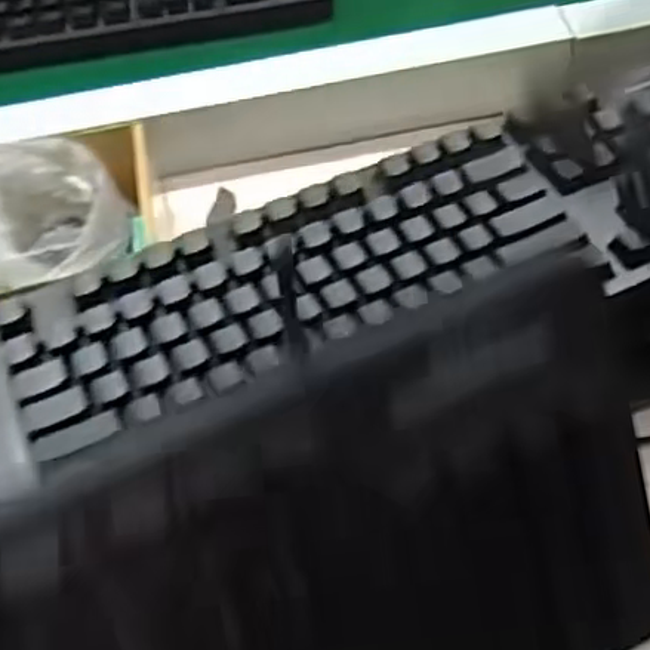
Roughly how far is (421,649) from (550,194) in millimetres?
283

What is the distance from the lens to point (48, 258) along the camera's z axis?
0.579 m

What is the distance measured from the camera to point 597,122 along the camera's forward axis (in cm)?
50.1

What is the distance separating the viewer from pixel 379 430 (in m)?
0.238

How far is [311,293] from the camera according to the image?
17.78 inches

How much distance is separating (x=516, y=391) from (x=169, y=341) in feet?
0.741

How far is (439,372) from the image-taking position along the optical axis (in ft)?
0.795

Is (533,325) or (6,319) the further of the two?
(6,319)

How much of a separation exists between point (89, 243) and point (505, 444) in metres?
0.380

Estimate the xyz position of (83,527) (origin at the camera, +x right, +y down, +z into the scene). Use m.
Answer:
(-0.054, 0.045, 0.215)

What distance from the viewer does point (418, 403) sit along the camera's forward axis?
0.242m

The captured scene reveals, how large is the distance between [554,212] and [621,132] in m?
0.068

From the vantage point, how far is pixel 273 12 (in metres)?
0.693

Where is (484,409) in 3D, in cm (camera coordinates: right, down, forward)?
(4.3, 2.2, 25.0)

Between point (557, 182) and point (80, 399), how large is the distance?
26.2 cm

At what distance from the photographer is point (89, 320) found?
0.447 m

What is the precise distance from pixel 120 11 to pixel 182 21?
0.160 ft

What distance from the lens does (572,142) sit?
1.623 feet

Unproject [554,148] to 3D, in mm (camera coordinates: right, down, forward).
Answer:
(126, -97, 497)
